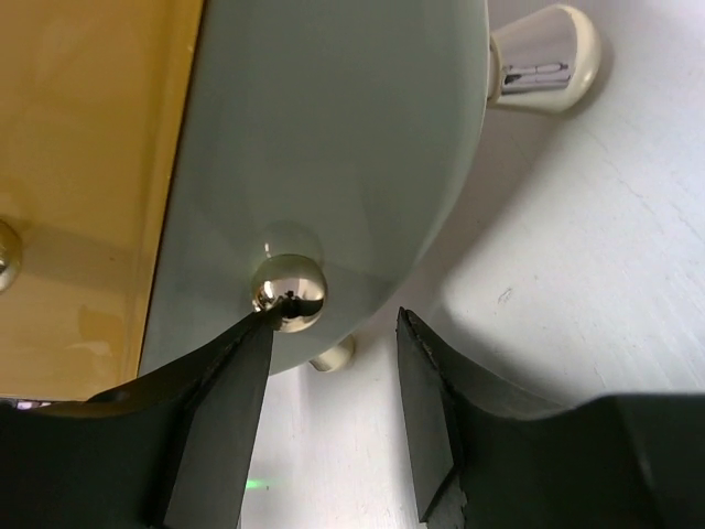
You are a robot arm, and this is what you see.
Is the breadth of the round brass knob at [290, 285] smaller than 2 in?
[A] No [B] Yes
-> B
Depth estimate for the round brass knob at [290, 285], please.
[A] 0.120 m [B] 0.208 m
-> A
